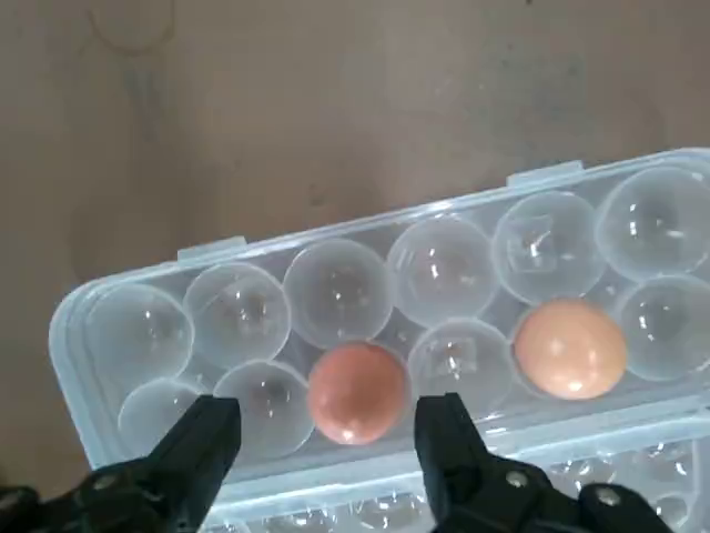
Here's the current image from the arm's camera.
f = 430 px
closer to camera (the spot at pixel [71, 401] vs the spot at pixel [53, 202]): the spot at pixel [71, 401]
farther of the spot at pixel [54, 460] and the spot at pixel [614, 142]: the spot at pixel [54, 460]
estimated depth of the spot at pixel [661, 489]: 22.1 cm
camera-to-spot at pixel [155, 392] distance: 20.7 cm
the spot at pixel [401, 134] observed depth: 20.8 cm
